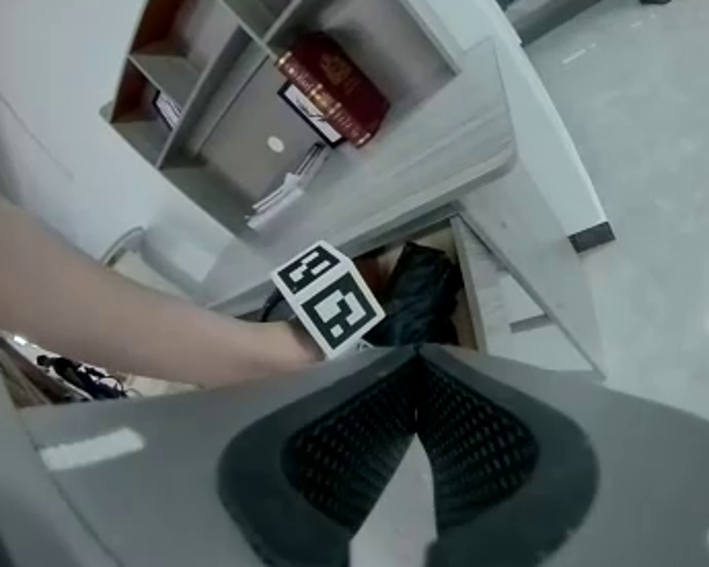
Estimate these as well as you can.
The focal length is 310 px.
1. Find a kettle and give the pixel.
No kettle in this image.
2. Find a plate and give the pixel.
Not in the image.
